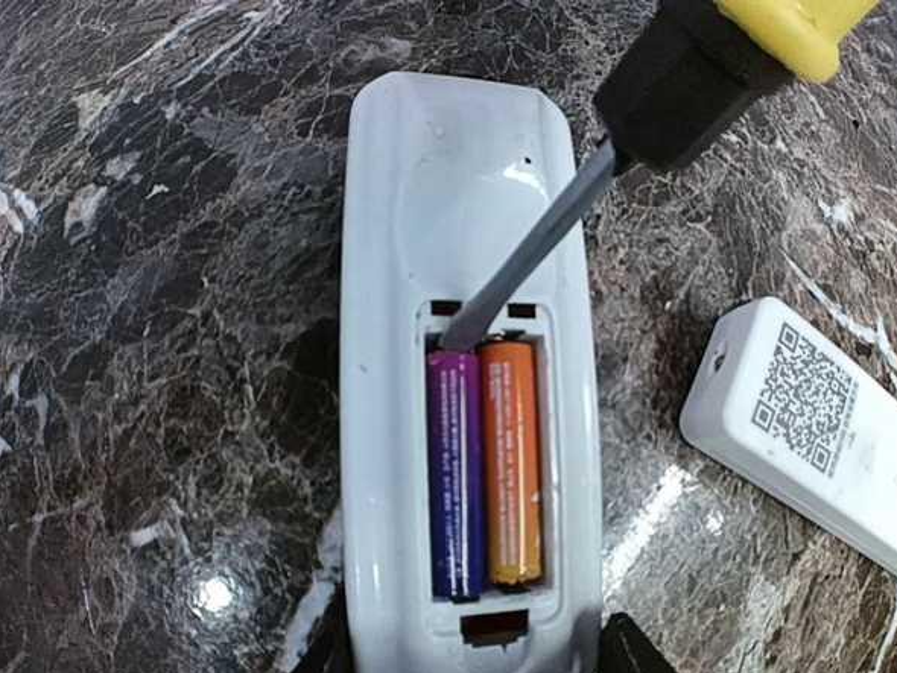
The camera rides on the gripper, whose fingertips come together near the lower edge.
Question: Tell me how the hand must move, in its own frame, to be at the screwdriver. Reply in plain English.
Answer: Should be 19 mm to the right, 97 mm up and 17 mm back.

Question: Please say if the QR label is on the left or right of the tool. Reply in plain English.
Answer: It's right for the QR label.

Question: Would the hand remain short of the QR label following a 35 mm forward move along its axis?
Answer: No.

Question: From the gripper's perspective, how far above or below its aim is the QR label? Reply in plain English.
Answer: Just 39 mm up.

